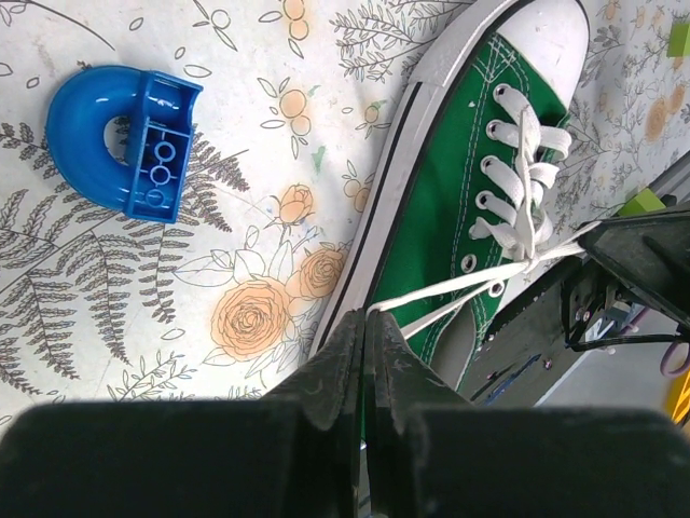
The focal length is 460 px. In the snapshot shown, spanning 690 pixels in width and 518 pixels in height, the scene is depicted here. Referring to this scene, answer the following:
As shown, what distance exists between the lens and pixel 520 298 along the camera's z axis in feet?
1.19

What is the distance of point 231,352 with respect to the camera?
0.22 meters

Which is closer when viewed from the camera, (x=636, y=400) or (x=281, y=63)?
(x=281, y=63)

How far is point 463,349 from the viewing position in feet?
0.86

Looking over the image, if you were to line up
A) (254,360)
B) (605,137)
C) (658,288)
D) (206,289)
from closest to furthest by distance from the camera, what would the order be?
(206,289) < (254,360) < (658,288) < (605,137)

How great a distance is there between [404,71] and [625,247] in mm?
156

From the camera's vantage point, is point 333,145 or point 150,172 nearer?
point 150,172

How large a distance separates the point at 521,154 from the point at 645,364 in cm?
53.0

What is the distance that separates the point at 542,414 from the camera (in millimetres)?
32

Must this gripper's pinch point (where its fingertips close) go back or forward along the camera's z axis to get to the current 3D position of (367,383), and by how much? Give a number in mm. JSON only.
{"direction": "back", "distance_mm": 63}

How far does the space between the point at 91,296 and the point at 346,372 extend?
12.9 centimetres

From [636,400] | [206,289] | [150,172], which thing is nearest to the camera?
[150,172]

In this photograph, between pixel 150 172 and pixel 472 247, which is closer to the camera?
pixel 150 172

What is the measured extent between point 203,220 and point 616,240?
21.7 centimetres

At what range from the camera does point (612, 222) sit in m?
0.25

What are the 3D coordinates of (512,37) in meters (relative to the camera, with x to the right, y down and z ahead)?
(0.080, -0.106, 0.216)

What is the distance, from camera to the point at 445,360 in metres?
0.27

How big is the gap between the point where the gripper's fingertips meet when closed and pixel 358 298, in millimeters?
79

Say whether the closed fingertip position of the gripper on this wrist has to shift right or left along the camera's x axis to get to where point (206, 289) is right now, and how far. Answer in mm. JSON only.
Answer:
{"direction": "left", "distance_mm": 68}

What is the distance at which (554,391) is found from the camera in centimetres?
44.7

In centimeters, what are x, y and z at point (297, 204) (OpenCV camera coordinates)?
(-2.2, -2.5, 21.7)

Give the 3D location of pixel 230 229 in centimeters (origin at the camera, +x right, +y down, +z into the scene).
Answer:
(-4.9, -1.3, 20.2)

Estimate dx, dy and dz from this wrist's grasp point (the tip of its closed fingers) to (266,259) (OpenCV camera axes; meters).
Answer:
(-0.044, -0.020, 0.068)

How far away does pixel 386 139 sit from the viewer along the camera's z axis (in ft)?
0.75

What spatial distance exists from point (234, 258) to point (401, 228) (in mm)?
78

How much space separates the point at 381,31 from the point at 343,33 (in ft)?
0.07

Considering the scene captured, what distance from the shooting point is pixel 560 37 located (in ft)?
0.74
